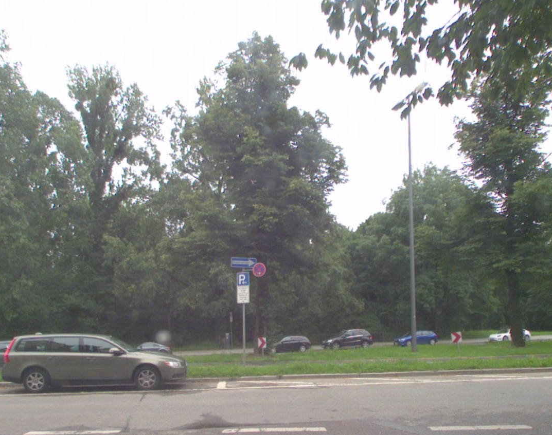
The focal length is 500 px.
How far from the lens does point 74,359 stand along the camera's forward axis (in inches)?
472

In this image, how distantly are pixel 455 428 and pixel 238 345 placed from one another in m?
43.5

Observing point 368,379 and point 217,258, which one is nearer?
point 368,379

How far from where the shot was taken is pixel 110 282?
5167cm

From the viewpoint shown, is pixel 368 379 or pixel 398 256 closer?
pixel 368 379

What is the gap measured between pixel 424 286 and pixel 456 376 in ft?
128

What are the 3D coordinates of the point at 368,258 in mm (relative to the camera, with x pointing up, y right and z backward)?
(-4612, 10172, -56560)

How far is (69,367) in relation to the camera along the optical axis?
39.0ft

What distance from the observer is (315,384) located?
13.1 meters

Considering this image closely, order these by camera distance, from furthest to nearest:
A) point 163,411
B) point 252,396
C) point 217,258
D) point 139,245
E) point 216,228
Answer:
point 139,245 > point 217,258 > point 216,228 > point 252,396 > point 163,411

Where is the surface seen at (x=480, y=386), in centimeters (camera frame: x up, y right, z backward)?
(-416, 511, -1220)

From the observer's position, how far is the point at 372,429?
283 inches

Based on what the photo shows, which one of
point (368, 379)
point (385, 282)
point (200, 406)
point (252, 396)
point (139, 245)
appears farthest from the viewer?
point (385, 282)

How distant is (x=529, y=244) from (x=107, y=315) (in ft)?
123

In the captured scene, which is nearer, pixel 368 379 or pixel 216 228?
pixel 368 379

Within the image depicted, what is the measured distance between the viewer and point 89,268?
4792 cm

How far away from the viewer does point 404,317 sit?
57.6 m

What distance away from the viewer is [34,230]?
42.3 meters

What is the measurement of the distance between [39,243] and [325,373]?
4140cm

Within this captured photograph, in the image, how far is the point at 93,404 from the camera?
396 inches

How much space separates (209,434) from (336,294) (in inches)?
1743

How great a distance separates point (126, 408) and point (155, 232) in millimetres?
50461

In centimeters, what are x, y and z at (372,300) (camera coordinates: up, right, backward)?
(-995, 1162, -6069)
